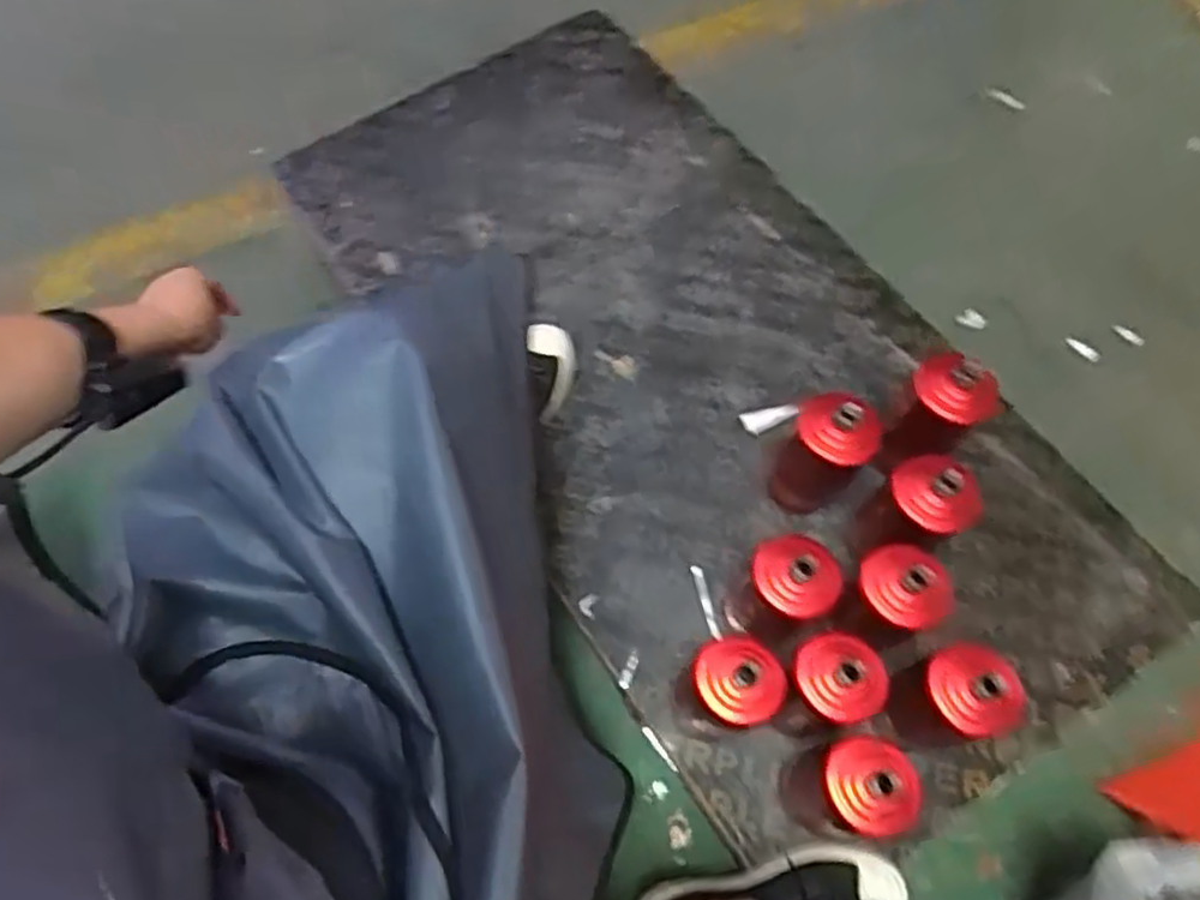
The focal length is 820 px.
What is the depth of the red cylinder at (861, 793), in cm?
74.1
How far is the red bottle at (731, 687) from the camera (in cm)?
80.3
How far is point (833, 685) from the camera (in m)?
0.745
